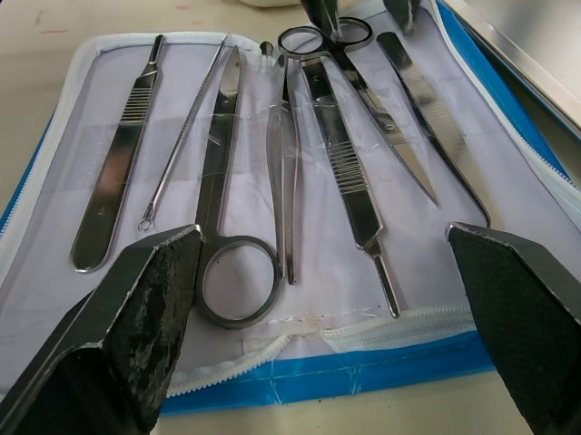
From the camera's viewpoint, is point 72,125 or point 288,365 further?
point 72,125

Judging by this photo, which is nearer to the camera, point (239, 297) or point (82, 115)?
point (239, 297)

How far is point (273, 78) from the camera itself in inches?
6.25

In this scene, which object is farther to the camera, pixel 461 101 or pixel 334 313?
pixel 461 101

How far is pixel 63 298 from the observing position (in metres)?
0.096

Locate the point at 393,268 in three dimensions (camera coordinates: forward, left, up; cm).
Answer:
(9.9, -2.9, -1.5)

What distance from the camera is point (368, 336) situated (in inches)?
3.51

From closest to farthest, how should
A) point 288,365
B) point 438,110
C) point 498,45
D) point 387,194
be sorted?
point 288,365
point 387,194
point 438,110
point 498,45

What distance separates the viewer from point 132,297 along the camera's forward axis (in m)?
0.061

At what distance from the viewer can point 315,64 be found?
0.161 metres

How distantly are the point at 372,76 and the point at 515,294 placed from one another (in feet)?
0.378

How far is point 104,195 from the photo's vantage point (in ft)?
0.388

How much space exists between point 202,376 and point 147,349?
1.00 inches

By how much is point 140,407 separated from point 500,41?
207mm

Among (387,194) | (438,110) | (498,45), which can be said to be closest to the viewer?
(387,194)

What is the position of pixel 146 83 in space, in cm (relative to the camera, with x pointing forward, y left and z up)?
(15.8, 6.3, 5.8)

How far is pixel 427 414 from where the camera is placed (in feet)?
0.258

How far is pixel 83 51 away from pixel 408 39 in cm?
16.3

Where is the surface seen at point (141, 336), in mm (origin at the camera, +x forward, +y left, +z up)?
(63, 26, -21)

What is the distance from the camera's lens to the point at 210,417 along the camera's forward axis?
0.080 m

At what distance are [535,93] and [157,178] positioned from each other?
0.487 ft

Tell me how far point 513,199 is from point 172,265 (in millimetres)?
101

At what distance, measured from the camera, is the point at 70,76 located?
167 mm
